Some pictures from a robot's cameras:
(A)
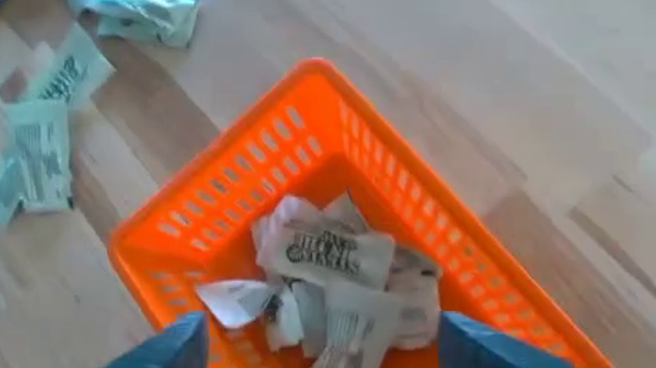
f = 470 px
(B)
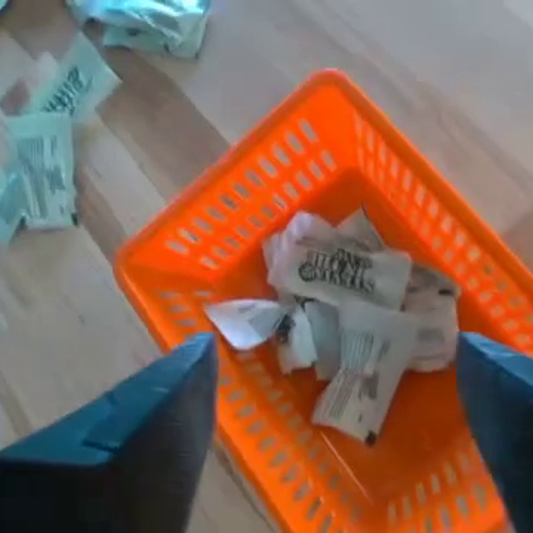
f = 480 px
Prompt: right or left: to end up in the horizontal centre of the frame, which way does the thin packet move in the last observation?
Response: Right.

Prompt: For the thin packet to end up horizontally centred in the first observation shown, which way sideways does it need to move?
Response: Right.

